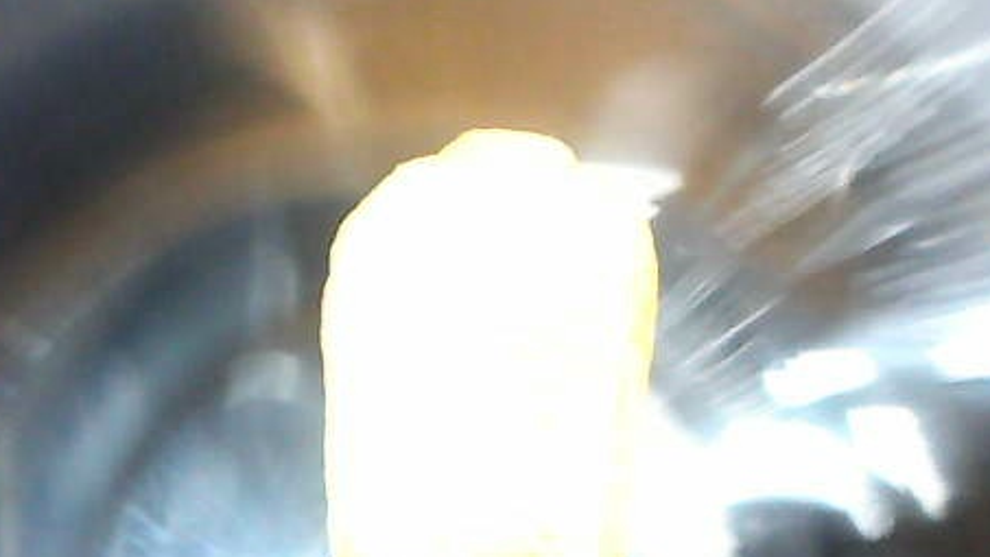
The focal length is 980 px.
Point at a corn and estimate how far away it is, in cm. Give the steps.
Location: (486, 529)
Edges: (328, 525), (621, 525)
Apparent size = 621 - 328 = 293 px
True size ≈ 3.1 cm
Distance from the camera = focal length × true size / apparent size = 980 × 3.1 / 293 = 10.4 cm
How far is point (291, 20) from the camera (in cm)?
20.2
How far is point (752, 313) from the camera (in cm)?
21.6
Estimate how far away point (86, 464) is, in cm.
21.3
